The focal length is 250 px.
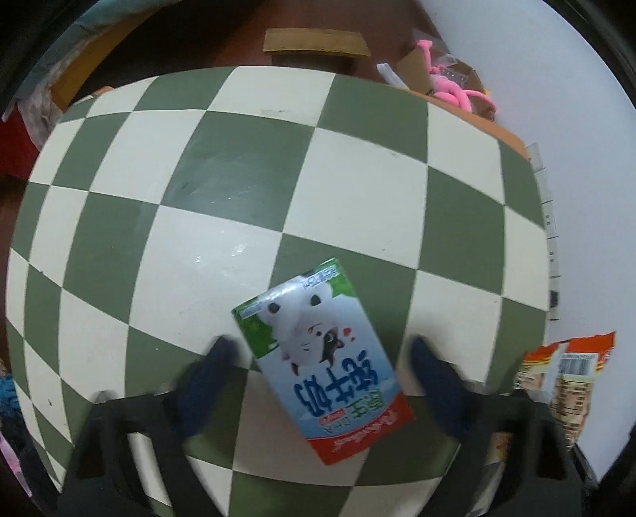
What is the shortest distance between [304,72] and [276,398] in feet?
0.70

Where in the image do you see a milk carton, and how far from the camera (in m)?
[324,360], 0.099 m

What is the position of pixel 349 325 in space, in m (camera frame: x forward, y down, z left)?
(0.103, 0.024, -0.012)

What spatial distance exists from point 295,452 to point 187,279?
112mm

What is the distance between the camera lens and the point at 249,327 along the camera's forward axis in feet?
0.33

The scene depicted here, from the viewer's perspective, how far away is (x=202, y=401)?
0.238ft

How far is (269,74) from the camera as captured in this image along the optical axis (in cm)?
13.2

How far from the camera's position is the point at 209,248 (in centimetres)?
11.6

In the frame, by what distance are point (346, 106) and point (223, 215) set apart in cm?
10.6

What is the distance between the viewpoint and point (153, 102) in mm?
120

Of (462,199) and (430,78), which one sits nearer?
(462,199)

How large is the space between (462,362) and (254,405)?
0.12m

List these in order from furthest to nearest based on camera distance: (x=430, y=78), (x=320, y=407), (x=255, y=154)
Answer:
1. (x=430, y=78)
2. (x=255, y=154)
3. (x=320, y=407)

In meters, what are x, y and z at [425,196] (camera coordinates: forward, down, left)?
(0.134, -0.044, -0.063)

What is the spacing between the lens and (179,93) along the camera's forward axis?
123 millimetres

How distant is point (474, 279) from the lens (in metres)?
0.13

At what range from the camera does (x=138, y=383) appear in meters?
0.10

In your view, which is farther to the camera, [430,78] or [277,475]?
[430,78]
